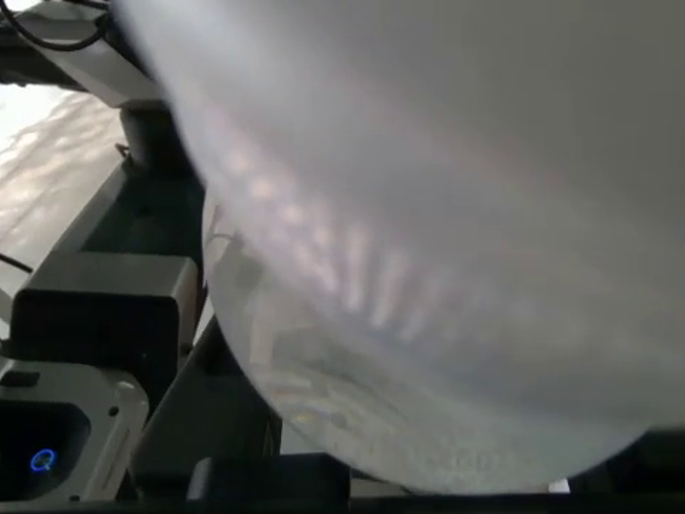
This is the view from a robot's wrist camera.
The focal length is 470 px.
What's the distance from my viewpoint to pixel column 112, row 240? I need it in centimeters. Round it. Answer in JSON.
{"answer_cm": 46}
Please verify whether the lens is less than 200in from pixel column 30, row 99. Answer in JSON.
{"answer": true}
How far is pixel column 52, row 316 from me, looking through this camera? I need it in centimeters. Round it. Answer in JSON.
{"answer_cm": 40}
